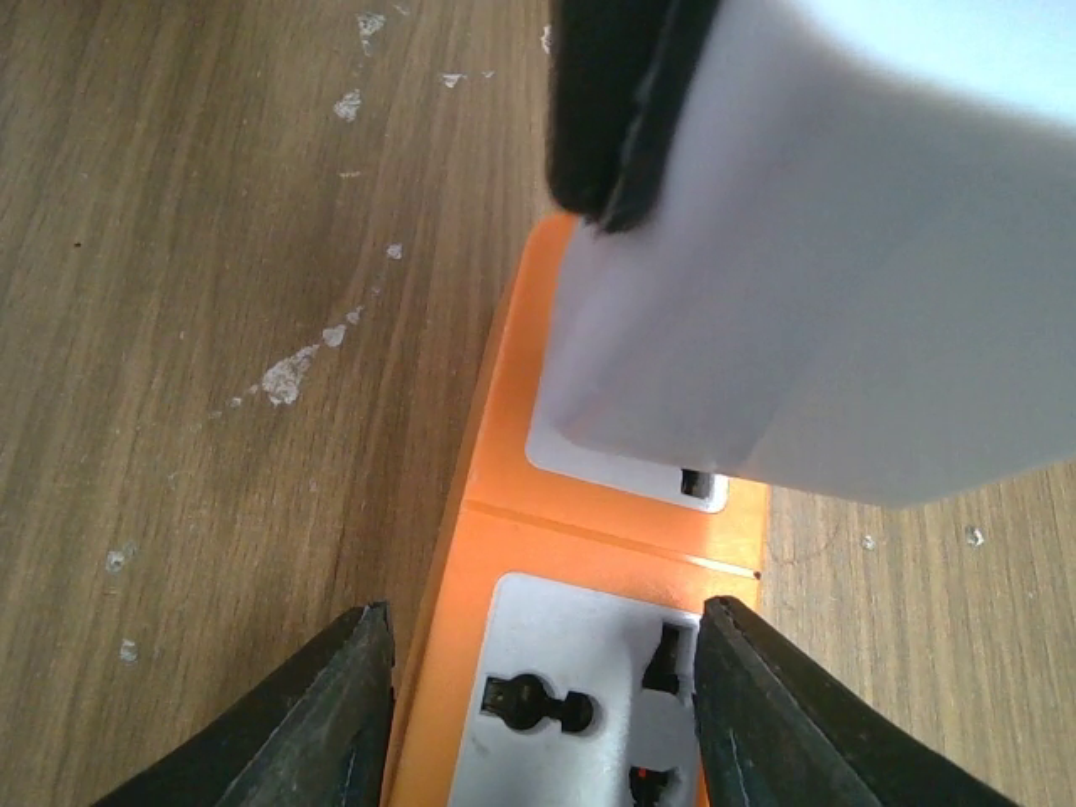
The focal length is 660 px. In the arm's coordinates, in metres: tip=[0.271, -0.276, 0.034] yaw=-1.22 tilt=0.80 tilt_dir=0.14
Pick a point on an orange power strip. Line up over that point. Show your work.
Orange power strip: at (490, 557)
Where the gripper would land: (540, 646)
Error right in the picture ~ -0.007 m
Error up in the picture ~ 0.012 m
Picture right, in the arm's axes = (cos(yaw), sin(yaw)) = (cos(-1.22), sin(-1.22)) = (0.344, -0.939)
Picture up, in the arm's axes = (-sin(yaw), cos(yaw)) = (0.939, 0.344)
Move = error right * picture right + error up * picture up = -0.007 * (0.344, -0.939) + 0.012 * (0.939, 0.344) = (0.009, 0.011) m
Target = tip + move = (0.271, -0.276) + (0.009, 0.011) = (0.280, -0.265) m
Length of the move = sqrt(0.009**2 + 0.011**2) = 0.014 m
Lined up to begin with (within 0.02 m)? 0.014 < 0.02, so yes
